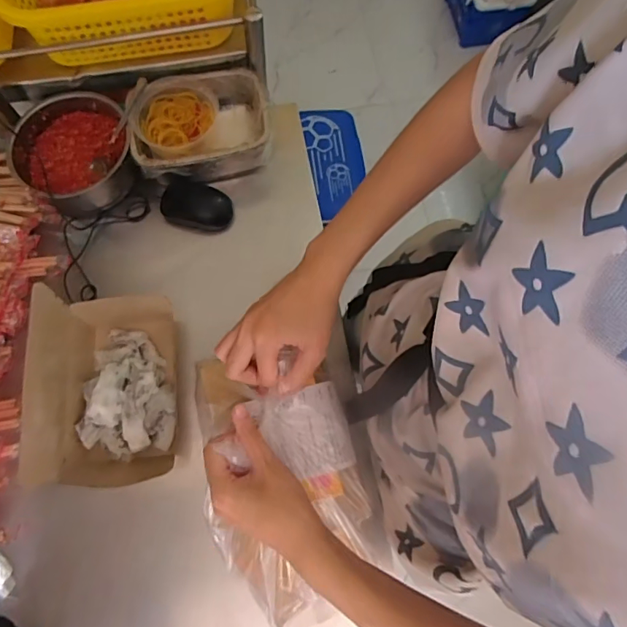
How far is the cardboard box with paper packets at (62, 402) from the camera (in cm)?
53.9
